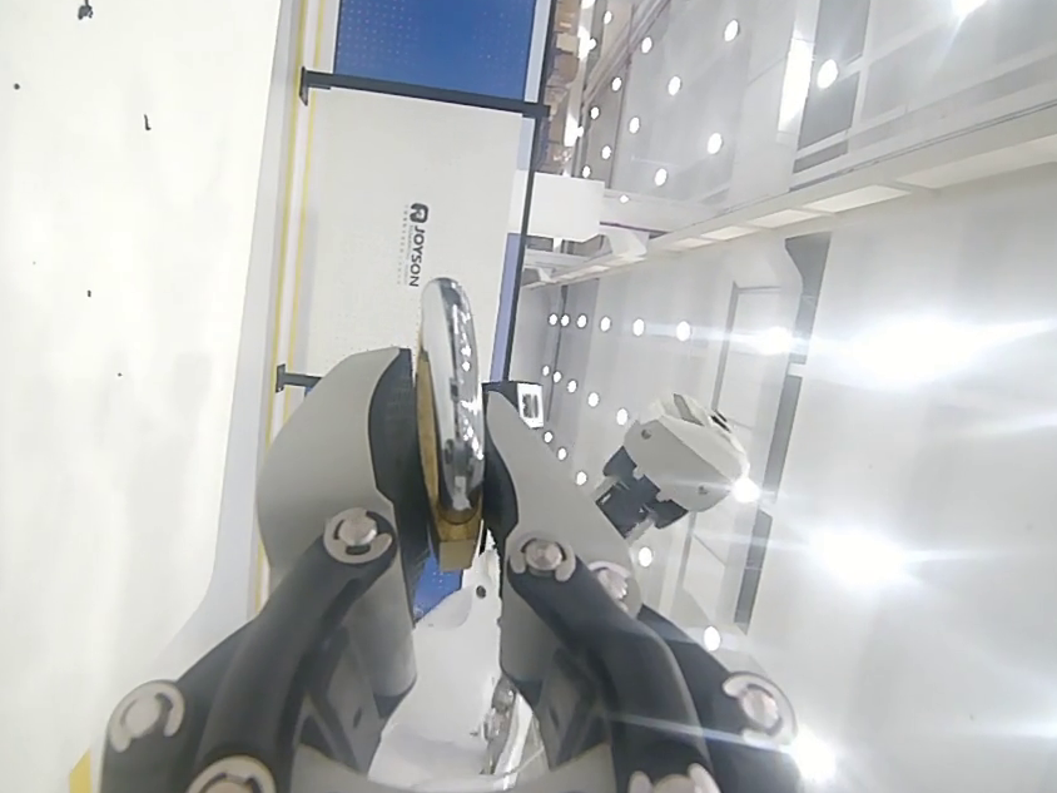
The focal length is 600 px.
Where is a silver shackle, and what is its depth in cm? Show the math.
Pixel: (450, 348)
Edge pixels: (443, 277), (459, 572)
Size in pixels = √((459 - 443)² + (572 - 277)²) = 295 px
True size ≈ 5.7 cm
Depth = focal length · true size / size in pixels = 600 · 5.7 / 295 = 11.6 cm
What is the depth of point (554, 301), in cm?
725.5
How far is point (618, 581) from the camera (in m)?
0.088
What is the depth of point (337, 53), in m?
2.706
